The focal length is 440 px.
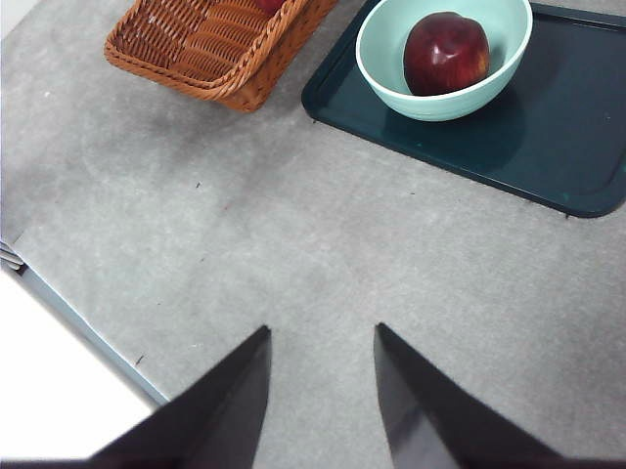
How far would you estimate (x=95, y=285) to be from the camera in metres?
0.398

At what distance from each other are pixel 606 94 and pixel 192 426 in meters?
0.350

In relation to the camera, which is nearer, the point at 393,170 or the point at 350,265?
the point at 350,265

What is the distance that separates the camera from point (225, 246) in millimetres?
369

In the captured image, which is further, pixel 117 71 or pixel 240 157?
pixel 117 71

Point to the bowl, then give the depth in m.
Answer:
[390,74], 0.357 m

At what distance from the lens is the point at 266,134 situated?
406mm

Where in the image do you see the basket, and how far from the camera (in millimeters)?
(210, 50), 467 millimeters

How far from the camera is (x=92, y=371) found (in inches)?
14.33

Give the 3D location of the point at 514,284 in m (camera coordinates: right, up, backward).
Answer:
(0.124, -0.033, -0.283)

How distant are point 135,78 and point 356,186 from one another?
0.318 meters

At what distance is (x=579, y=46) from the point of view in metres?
0.335

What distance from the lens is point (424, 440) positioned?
8.0 cm

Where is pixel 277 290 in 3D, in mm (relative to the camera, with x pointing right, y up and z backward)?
(-33, -44, -335)

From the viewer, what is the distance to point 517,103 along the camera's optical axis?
33.3cm

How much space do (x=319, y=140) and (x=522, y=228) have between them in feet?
0.589

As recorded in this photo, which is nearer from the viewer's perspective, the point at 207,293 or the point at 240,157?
the point at 207,293

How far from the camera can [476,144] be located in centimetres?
32.9

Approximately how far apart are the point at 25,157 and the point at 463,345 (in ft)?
1.693

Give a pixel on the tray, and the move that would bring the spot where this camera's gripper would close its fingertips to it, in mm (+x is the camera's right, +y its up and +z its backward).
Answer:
[549, 128], offset (161, 104, -192)
